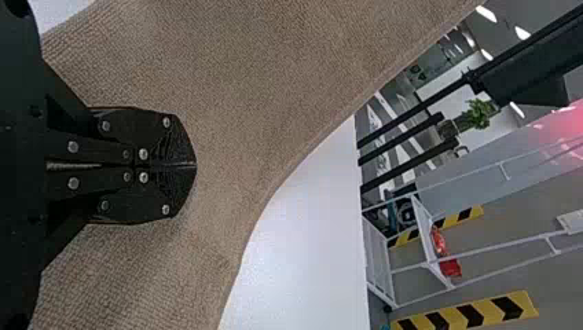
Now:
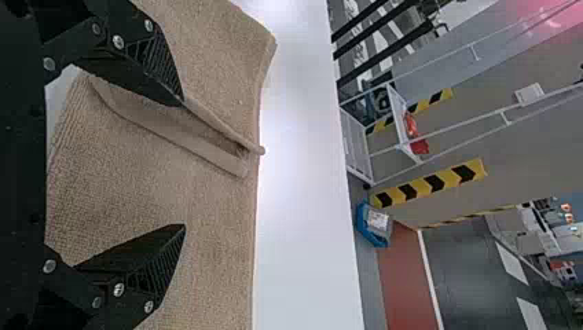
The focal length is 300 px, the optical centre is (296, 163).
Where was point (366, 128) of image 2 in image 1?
[388, 240]
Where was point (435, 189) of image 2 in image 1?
[471, 323]
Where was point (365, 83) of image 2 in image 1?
[387, 192]
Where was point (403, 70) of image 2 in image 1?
[428, 183]
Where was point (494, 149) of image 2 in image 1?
[542, 281]
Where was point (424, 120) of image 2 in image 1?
[452, 237]
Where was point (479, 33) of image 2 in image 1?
[506, 154]
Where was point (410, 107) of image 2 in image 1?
[437, 222]
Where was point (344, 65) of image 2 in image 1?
[367, 172]
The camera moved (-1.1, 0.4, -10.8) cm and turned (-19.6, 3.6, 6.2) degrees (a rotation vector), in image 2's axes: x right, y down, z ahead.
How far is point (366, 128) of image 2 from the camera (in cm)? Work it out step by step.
Same point in image 1: (388, 240)
Lens distortion: small
With the camera's turn undone = (388, 240) rotated by (19.6, -3.6, -6.2) degrees = (368, 126)
Parallax in x = 368 − 366 = 2 px, too small to triangulate
Estimated depth ≈ 255.1 cm
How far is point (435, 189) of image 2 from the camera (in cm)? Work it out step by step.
Same point in image 1: (471, 323)
Lens distortion: small
With the camera's turn undone = (471, 323) rotated by (19.6, -3.6, -6.2) degrees = (440, 189)
Parallax in x = 440 − 435 = 5 px, too small to triangulate
Estimated depth ≈ 199.8 cm
